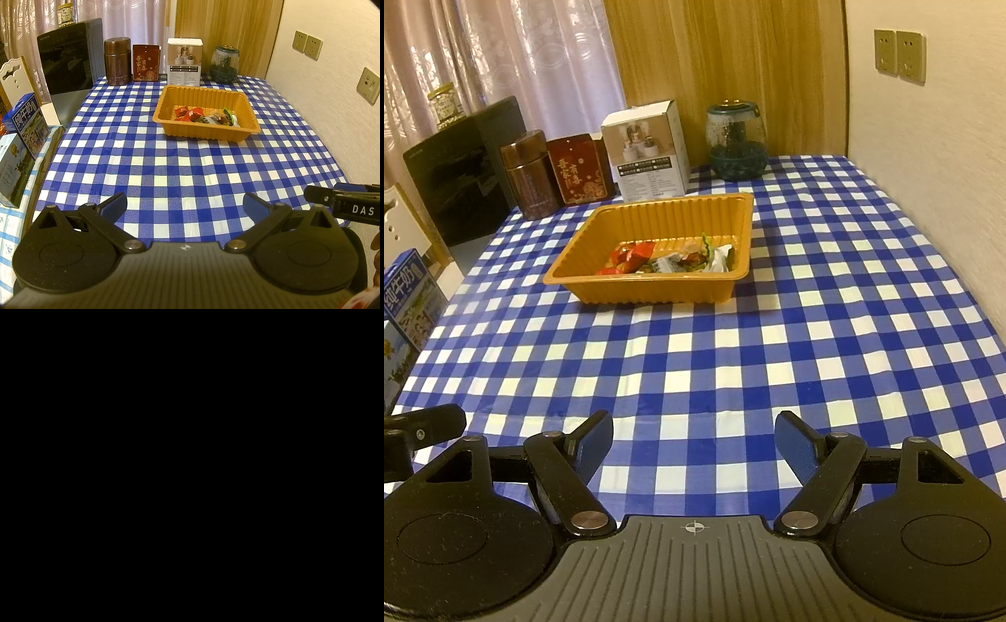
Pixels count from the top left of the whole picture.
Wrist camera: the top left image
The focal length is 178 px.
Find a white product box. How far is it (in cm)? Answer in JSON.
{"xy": [184, 63], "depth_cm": 62.6}
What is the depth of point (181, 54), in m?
0.60
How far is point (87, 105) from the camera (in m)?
0.55
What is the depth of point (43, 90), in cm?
146.6
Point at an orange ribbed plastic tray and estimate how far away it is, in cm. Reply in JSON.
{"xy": [204, 95], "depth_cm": 56.6}
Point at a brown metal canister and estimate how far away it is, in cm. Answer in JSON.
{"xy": [117, 62], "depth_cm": 59.9}
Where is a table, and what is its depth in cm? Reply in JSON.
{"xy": [166, 166], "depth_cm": 40.1}
